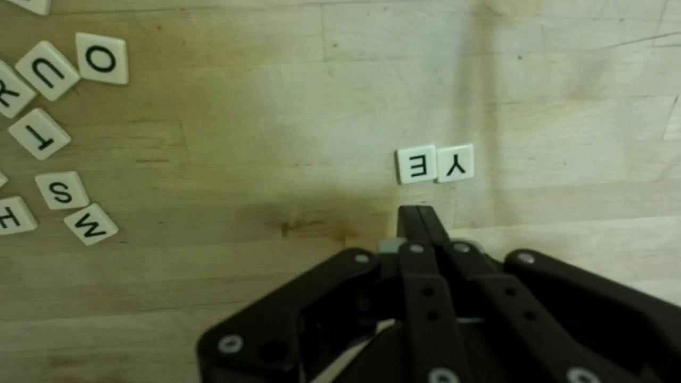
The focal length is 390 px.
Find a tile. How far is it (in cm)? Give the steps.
Location: (46, 68)
Edge pixels: (33, 86), (63, 55)
Apparent size = √((63 − 33)² + (86 − 55)²) = 43 px
Real size ≈ 1.9 cm
Distance from the camera = focal length × real size / apparent size = 390 × 1.9 / 43 = 17.2 cm
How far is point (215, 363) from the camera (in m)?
0.080
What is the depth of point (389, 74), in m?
0.178
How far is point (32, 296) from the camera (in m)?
0.224
